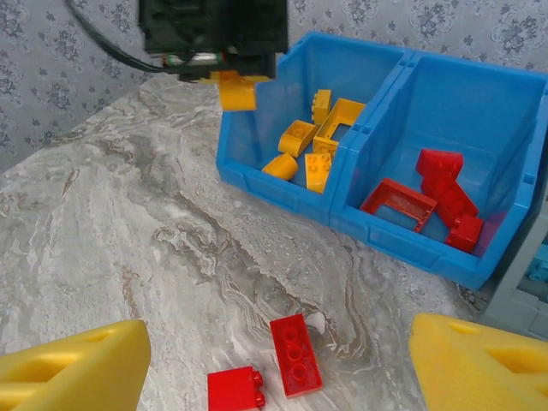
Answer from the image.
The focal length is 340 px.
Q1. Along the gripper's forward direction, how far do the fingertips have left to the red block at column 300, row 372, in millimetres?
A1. 125 millimeters

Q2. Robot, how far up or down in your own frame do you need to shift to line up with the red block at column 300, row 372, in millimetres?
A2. down: 175 millimeters

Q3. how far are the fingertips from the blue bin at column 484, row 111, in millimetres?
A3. 432 millimeters

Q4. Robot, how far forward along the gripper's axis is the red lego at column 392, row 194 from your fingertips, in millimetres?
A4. 285 millimeters

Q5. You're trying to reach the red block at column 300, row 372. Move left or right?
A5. right

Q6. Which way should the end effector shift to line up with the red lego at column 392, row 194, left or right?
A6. right

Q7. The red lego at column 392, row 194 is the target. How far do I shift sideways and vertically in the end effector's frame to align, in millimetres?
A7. right: 136 millimeters, down: 81 millimeters

